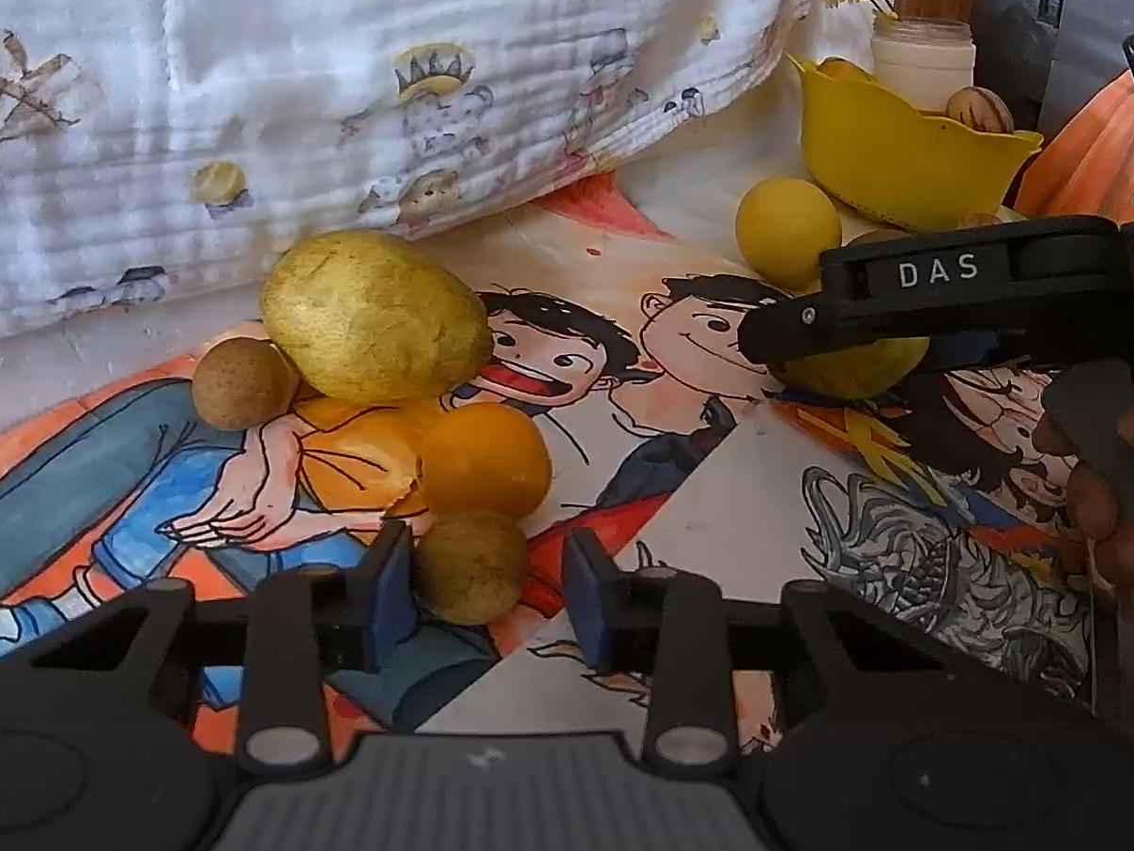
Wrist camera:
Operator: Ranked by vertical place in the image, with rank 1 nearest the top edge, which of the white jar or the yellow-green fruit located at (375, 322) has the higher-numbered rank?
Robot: the yellow-green fruit
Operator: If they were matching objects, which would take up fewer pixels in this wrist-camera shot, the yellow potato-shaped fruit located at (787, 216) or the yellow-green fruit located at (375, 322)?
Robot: the yellow potato-shaped fruit
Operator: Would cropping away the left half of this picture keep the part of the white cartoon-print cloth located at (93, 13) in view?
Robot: no
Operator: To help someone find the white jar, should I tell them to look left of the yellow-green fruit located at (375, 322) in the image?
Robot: no
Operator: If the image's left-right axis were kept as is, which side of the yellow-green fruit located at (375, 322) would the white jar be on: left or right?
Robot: right
